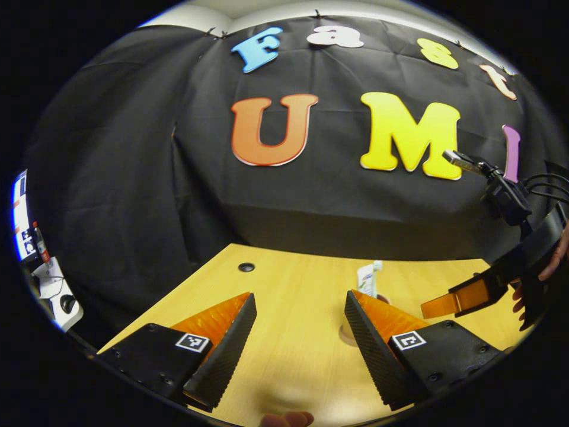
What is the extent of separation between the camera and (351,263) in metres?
0.552

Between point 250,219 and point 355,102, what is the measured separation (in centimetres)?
55.3

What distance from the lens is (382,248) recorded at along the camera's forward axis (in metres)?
0.552

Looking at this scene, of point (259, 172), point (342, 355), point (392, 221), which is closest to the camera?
point (342, 355)

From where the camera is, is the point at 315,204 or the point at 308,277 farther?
the point at 315,204

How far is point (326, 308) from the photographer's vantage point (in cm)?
36.6

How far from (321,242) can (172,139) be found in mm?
707

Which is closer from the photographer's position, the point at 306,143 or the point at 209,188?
the point at 306,143

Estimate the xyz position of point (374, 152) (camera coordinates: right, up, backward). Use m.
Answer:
(0.263, 0.208, -0.489)

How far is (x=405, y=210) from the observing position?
1.619 ft

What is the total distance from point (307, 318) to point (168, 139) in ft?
2.571

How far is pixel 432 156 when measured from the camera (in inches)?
16.70

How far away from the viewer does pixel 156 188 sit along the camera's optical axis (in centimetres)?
57.3

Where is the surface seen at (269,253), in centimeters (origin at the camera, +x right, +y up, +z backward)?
(-5.0, -15.1, -61.9)

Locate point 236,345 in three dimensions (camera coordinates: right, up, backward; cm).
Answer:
(-3.1, -8.8, -8.4)

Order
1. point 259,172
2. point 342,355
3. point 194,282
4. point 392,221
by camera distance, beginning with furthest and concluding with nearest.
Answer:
1. point 259,172
2. point 392,221
3. point 194,282
4. point 342,355

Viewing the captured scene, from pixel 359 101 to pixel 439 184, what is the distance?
38.8cm

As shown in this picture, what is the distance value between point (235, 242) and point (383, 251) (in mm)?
532

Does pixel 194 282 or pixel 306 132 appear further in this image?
pixel 306 132

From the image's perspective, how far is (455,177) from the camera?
409 millimetres

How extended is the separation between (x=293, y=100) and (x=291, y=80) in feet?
0.335

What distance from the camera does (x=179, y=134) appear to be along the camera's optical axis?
0.588 meters

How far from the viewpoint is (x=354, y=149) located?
50.8 cm
